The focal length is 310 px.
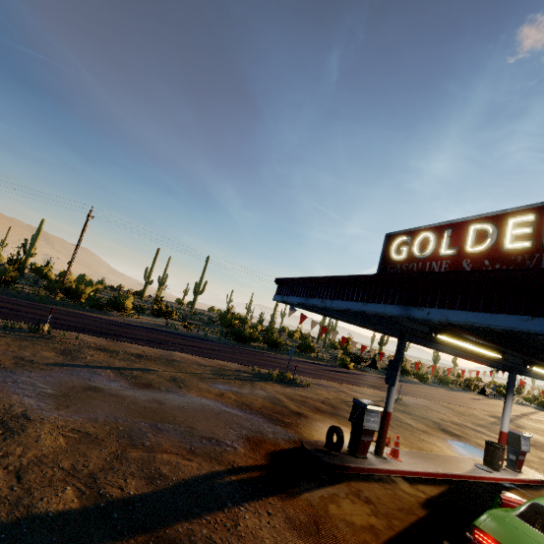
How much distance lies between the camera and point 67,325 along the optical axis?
679 inches

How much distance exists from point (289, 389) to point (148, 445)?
32.7 feet

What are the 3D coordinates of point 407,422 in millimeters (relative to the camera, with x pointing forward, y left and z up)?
(15604, -6969, -7711)

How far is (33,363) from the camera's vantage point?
1041 centimetres

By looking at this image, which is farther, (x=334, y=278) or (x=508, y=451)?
(x=508, y=451)

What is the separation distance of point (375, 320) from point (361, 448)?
372 centimetres

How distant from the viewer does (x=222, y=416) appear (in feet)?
32.7

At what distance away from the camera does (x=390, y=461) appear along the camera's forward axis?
365 inches

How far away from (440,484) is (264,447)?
5.46 meters

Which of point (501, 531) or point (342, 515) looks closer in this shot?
point (501, 531)

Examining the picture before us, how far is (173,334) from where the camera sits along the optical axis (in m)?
24.3

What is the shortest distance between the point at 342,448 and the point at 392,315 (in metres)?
5.88

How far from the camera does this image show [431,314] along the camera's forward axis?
4.96 metres

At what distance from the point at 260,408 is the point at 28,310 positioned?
15388 millimetres

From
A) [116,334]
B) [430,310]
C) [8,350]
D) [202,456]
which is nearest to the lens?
[430,310]

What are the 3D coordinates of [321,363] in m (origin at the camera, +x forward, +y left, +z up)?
(31.86, -5.13, -9.43)

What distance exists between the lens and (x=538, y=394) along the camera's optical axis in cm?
7129

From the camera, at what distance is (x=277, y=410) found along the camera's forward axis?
39.3 ft

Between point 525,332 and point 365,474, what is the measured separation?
22.0 feet

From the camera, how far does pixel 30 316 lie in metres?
17.1

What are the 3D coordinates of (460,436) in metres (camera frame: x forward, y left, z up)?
(15.82, -9.91, -8.62)

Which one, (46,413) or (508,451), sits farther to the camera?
(508,451)

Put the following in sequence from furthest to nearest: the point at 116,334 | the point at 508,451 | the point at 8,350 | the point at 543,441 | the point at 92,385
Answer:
1. the point at 543,441
2. the point at 116,334
3. the point at 508,451
4. the point at 8,350
5. the point at 92,385
